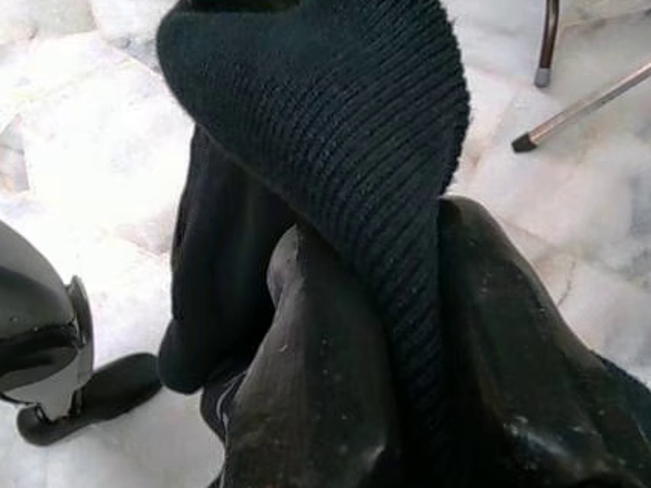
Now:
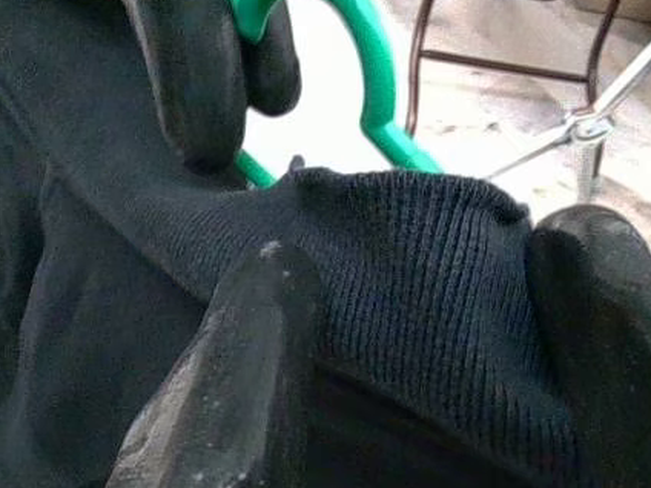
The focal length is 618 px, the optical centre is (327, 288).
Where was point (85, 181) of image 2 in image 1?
moved
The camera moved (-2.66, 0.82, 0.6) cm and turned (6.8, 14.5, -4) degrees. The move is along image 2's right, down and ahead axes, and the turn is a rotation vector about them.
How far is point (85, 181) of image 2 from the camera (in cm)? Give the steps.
Same point in image 1: it moved, so can't triangulate
Depth by eye ≈ 15.8 cm
